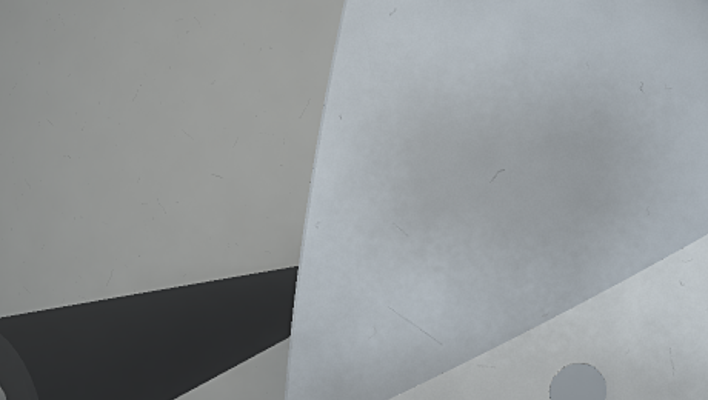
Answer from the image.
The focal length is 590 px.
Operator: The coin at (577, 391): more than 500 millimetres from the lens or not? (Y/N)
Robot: N
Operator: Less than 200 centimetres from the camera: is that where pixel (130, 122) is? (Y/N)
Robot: Y
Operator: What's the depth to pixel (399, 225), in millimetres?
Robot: 249
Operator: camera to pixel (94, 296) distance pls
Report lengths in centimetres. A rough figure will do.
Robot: 103
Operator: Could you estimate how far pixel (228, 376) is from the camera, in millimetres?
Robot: 966
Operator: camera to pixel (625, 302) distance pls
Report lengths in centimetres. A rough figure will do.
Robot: 23
